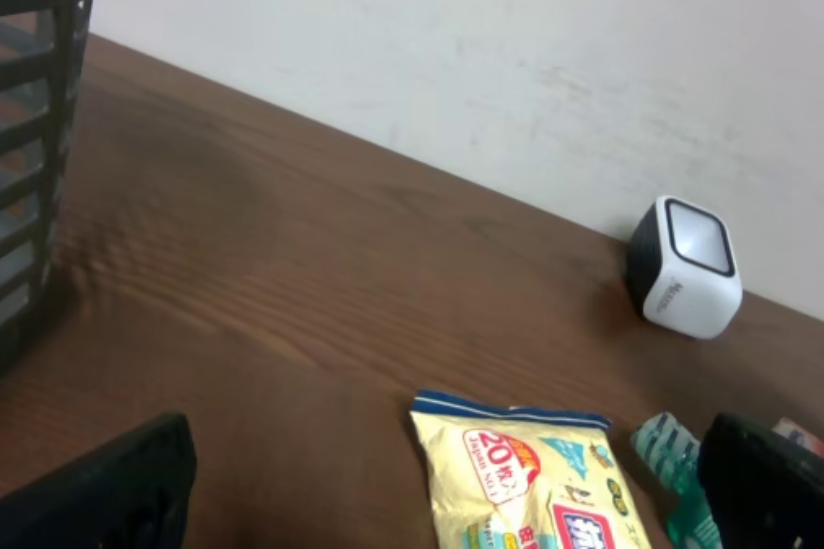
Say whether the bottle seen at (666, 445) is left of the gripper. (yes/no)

no

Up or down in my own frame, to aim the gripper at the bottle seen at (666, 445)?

down

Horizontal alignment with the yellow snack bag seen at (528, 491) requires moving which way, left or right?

right

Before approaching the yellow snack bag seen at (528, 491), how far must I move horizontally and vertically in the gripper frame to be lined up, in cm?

4.4 centimeters to the right, then 14.2 centimeters down

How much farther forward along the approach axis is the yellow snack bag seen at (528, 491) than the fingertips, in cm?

roughly 10.9 centimeters

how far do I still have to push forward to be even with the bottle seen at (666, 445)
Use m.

roughly 0.172 meters

